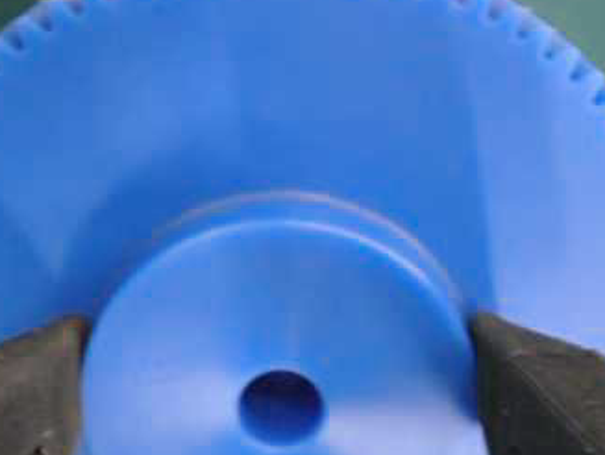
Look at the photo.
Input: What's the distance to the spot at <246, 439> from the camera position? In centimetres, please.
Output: approx. 16.1 centimetres
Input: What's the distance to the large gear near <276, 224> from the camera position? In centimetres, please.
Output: approx. 15.1 centimetres
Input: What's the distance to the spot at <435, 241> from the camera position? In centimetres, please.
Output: approx. 16.5 centimetres
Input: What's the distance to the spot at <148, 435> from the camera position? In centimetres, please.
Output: approx. 16.2 centimetres
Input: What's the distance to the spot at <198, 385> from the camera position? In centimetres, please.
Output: approx. 15.9 centimetres
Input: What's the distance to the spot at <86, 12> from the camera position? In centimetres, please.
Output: approx. 15.6 centimetres
